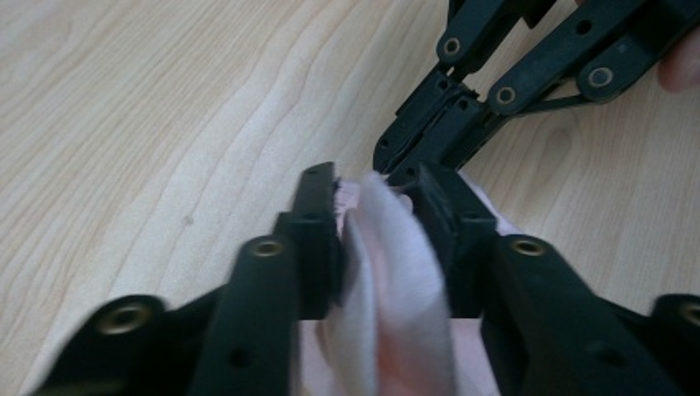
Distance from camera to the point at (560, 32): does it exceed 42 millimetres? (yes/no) Yes
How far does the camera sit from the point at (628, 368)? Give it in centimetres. It's roughly 4.4 centimetres from the lens.
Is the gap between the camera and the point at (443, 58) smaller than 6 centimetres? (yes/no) No
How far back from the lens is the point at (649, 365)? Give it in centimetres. The point at (649, 365) sits about 4.4 centimetres away.
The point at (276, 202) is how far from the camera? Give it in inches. Its depth is about 5.7 inches.
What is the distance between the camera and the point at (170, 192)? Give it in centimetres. Maybe 14.6 centimetres.
